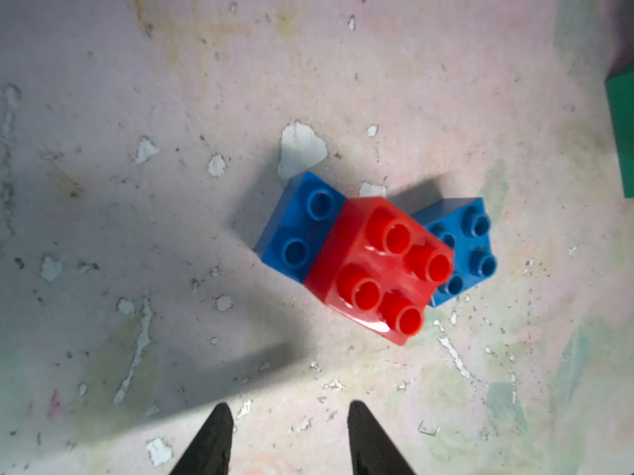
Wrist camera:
From the viewpoint of this photo, the blue brick at x=300, y=230 is 8.5 cm away.
In the real scene, the red brick at x=378, y=267 and pixel x=428, y=29 are separated by 9.4 cm, point to point.
Pixel x=400, y=126 appears at a camera distance of 11.3 cm.
Comparing the red brick at x=378, y=267 and pixel x=592, y=436, the more distant object is pixel x=592, y=436.
